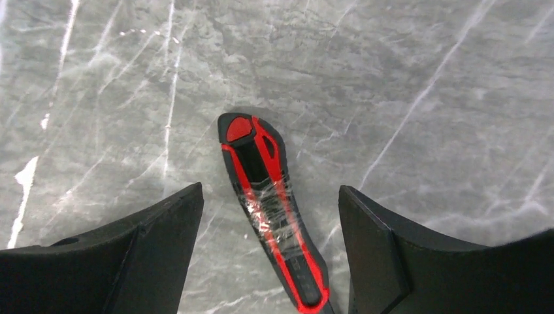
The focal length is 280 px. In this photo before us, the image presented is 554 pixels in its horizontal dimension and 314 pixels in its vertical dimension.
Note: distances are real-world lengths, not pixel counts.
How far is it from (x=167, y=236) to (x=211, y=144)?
0.10m

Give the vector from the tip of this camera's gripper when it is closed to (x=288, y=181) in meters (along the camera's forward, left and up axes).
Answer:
(0.034, -0.010, 0.002)

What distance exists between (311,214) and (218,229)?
6.7 centimetres

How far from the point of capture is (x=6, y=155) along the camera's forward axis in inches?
7.14

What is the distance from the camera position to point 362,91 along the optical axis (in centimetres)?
19.5

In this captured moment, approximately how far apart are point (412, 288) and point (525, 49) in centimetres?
22.4

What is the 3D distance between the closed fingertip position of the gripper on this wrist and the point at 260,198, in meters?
0.03

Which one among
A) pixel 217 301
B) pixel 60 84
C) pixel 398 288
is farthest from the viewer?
pixel 217 301

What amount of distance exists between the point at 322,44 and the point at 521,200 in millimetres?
191

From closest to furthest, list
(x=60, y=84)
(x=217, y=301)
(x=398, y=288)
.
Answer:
(x=398, y=288), (x=60, y=84), (x=217, y=301)

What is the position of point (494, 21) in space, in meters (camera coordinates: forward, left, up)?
(0.197, -0.149, 0.094)

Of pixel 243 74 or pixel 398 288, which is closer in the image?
pixel 398 288

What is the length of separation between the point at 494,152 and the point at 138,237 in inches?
9.35

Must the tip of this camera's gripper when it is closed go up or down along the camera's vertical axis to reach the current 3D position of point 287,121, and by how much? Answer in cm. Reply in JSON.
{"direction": "up", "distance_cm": 4.2}

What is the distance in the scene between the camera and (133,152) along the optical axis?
188 mm

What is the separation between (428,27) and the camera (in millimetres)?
194

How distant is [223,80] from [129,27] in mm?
67

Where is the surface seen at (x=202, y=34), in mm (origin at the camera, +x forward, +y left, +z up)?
(183, 52, 78)

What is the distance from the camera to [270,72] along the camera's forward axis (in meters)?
0.19

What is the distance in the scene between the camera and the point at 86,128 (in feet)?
0.60

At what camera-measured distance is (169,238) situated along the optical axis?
0.11m

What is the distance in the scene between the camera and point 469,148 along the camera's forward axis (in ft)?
0.68

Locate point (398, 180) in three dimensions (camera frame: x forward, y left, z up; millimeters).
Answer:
(205, -84, -18)

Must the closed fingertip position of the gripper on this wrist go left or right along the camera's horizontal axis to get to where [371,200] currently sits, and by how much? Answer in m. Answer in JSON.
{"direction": "right", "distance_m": 0.043}

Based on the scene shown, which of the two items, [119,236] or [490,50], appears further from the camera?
[490,50]

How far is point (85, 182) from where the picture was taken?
187 millimetres

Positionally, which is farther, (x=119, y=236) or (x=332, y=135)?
(x=332, y=135)
